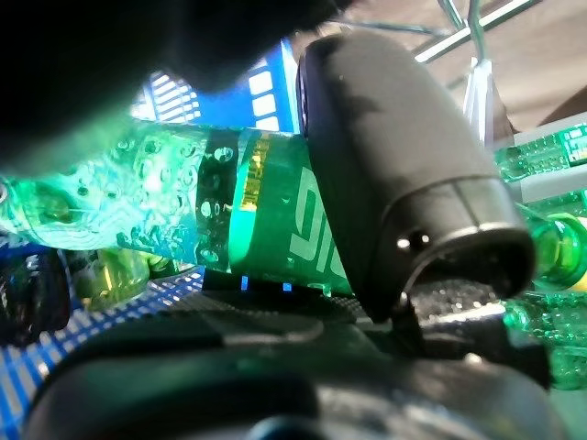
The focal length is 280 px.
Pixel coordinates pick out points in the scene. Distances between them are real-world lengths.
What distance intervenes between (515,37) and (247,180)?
44.46 inches

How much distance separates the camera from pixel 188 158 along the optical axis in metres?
0.09

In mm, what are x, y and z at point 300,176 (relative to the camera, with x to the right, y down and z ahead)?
(3, -11, 83)

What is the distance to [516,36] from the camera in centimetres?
82.5

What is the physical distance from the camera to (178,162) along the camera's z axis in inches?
3.61

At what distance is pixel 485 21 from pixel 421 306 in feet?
3.73

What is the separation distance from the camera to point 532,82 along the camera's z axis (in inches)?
33.30

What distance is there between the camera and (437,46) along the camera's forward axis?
89.1 centimetres

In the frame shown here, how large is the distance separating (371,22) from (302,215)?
108.9 centimetres

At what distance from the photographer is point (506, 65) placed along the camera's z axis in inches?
33.84

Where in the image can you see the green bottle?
(182, 214)

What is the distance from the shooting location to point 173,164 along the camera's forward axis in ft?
0.30

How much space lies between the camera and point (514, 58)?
2.775 ft

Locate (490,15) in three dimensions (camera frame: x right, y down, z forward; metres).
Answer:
(0.594, -0.594, 0.832)

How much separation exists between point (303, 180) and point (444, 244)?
0.04 meters
